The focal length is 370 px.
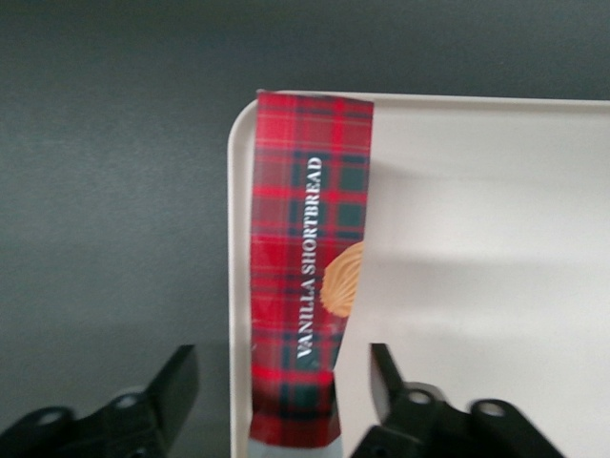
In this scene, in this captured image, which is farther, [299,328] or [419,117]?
[419,117]

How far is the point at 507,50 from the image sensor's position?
234 millimetres

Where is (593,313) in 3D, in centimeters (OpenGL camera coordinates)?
(19.2, -5.3, -24.7)

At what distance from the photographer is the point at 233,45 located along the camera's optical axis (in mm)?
221

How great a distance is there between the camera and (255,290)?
130 millimetres

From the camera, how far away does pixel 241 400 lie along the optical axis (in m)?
0.229

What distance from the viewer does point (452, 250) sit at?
0.236 m

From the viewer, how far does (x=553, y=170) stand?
240 mm

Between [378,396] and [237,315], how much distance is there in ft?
0.388

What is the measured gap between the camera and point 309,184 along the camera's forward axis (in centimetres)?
13.0

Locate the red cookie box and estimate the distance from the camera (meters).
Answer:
(307, 268), 0.130 meters

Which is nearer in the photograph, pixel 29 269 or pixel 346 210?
pixel 346 210

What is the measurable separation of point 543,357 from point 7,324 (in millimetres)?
339

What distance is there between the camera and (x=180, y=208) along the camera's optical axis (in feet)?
0.733

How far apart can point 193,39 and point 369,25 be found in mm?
107

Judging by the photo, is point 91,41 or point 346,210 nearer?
point 346,210

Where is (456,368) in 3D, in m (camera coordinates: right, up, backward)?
(0.097, -0.088, -0.240)

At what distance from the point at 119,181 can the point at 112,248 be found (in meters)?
0.040
